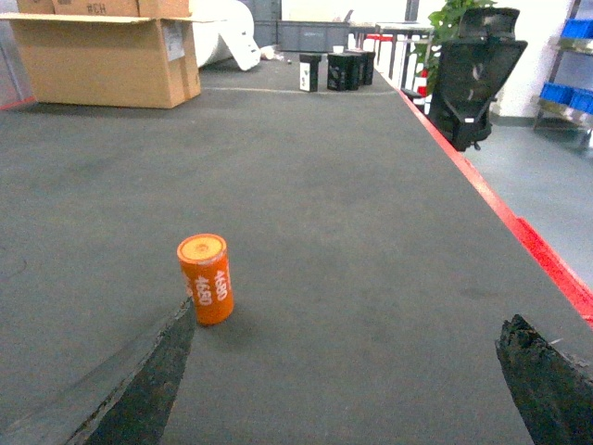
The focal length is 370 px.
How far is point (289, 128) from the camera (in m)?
0.997
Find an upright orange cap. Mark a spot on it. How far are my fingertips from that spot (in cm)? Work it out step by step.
Where the fingertips would meet: at (336, 315), depth ≈ 10.1 cm
Upright orange cap: at (206, 279), depth ≈ 34.4 cm
Ahead = object depth - fingertip depth = 34.4 - 10.1 = 24.3 cm
Right of the fingertips ≈ -9.9 cm
Down from the fingertips ≈ 2.2 cm
Distance = √(ahead² + right² + down²) = √(24.3² + (-9.9)² + 2.2²) = 26.3 cm
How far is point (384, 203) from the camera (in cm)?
63.1
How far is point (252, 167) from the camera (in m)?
0.760
